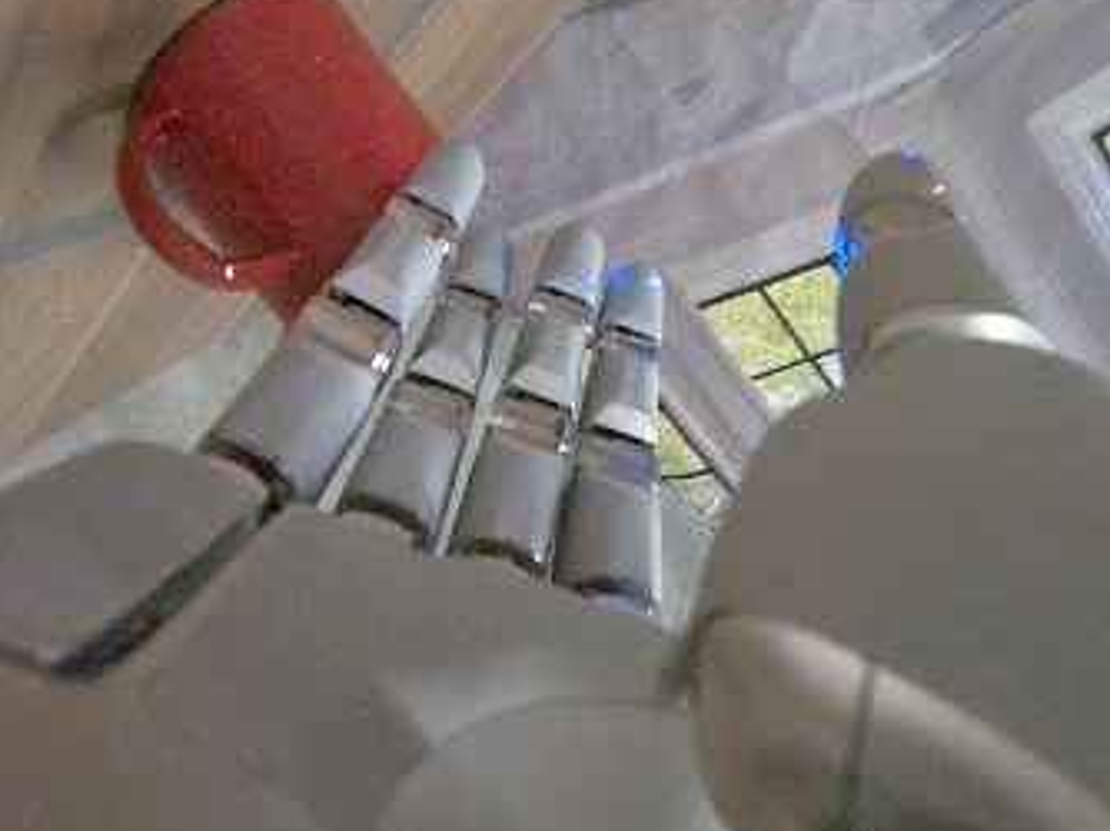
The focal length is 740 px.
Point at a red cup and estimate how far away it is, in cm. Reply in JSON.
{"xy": [280, 134], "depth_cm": 20.9}
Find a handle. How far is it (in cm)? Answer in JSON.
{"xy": [221, 274], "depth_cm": 20.2}
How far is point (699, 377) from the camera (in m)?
0.643
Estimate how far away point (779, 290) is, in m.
0.585
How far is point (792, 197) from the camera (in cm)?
54.9
